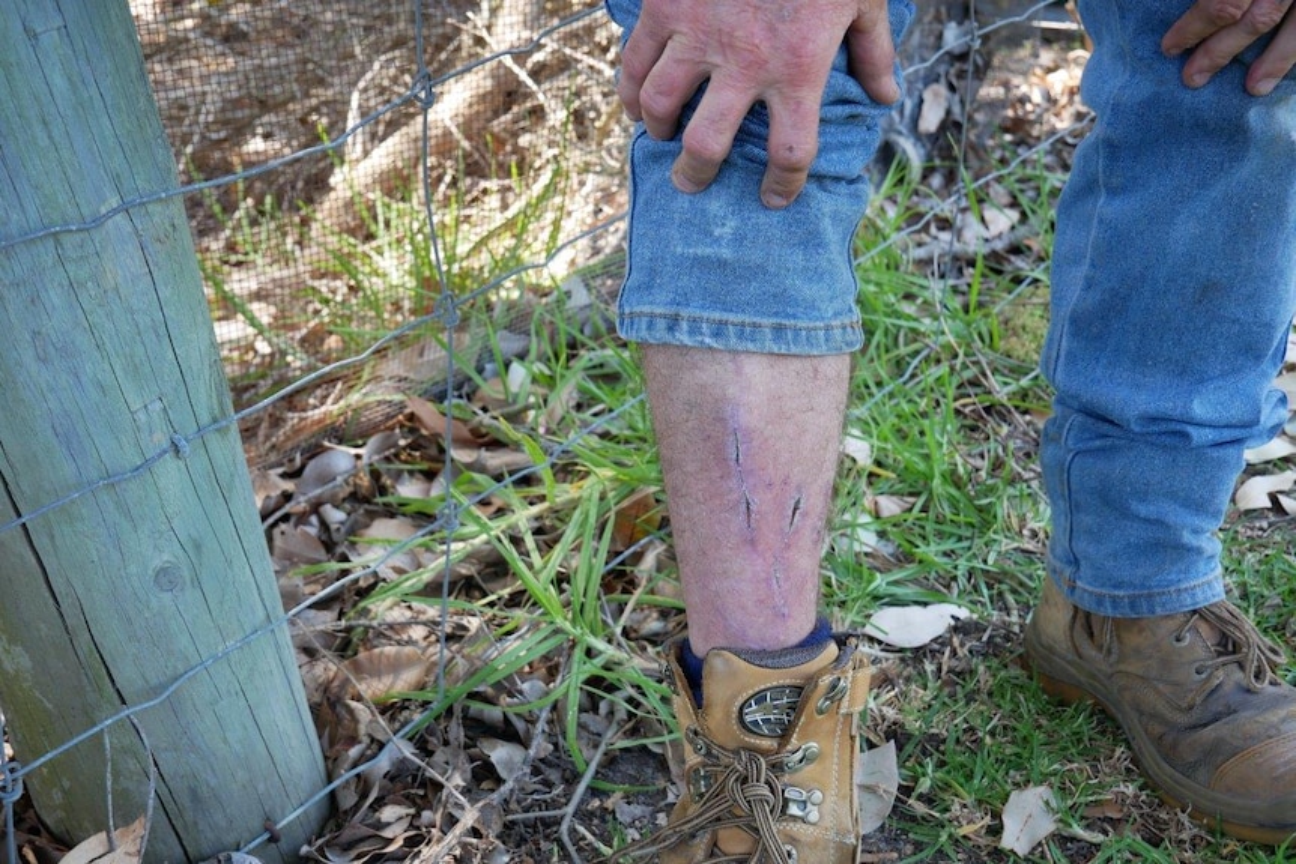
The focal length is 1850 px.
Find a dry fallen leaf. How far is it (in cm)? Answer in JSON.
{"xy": [913, 622], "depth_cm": 130.5}
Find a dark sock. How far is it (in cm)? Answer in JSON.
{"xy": [760, 657], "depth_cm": 95.7}
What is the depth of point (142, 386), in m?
0.943
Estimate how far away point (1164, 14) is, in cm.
103.3
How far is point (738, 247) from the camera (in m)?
0.907
